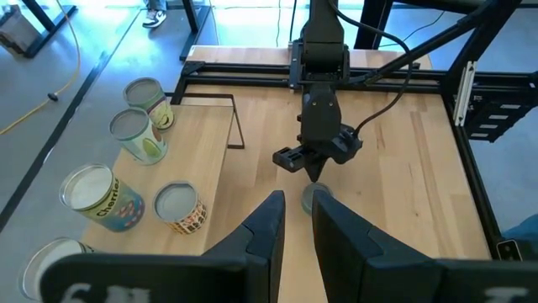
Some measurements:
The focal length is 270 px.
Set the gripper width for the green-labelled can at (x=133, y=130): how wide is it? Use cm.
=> 5.7 cm
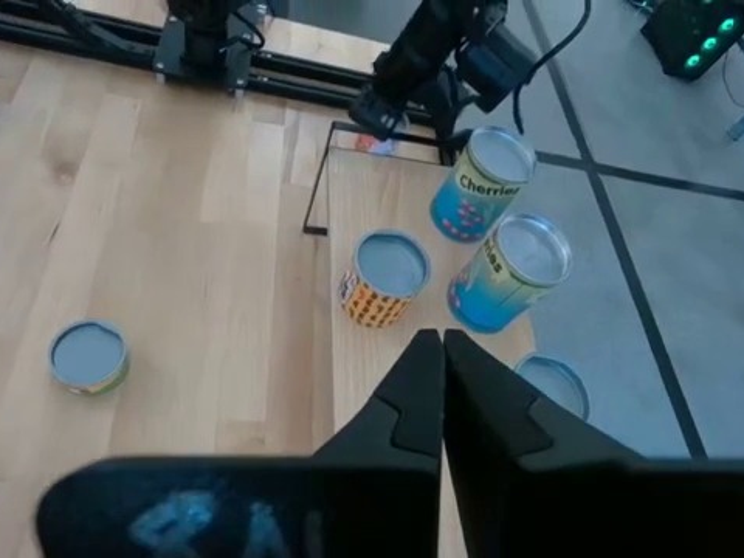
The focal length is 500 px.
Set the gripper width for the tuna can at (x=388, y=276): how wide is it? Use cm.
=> 5.7 cm
